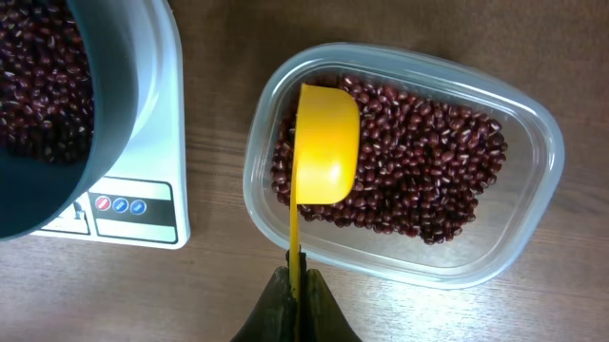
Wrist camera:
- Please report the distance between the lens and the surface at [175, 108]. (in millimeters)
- About 212mm from the camera.
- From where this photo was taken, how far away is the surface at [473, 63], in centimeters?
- It's roughly 21.3cm from the lens.
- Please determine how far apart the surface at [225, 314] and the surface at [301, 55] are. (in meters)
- ~0.242m
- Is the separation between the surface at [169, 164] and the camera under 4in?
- no
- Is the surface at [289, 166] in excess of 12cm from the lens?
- yes
